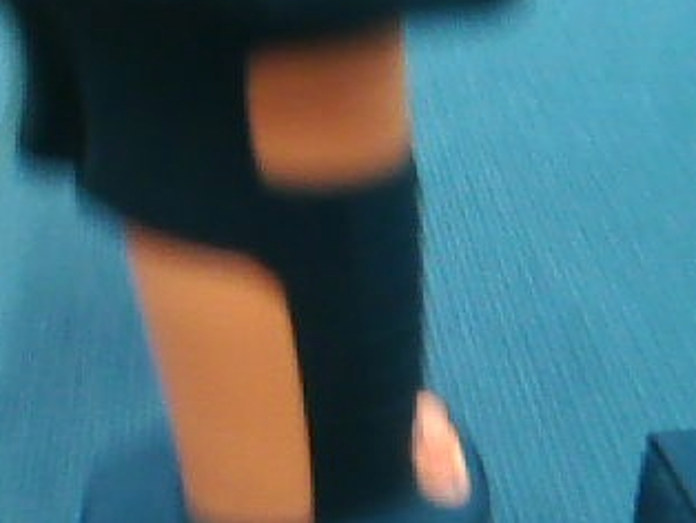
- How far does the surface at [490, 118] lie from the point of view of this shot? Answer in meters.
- around 0.327 meters
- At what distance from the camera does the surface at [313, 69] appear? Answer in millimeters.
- around 126 millimeters
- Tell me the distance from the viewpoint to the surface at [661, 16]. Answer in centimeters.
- around 37.1 centimeters
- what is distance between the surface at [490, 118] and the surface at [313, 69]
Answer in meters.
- around 0.207 meters
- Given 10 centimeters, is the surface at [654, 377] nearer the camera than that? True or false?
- false
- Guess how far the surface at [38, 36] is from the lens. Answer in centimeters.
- around 12.6 centimeters
